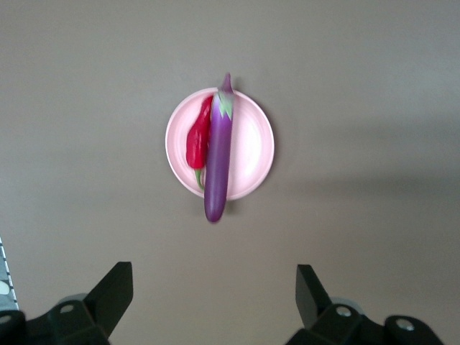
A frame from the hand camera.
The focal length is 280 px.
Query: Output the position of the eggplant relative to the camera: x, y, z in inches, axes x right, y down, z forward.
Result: (-0.9, -1.0, 18.3)
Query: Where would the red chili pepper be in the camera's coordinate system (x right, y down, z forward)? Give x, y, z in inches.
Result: (-2.3, -2.7, 18.8)
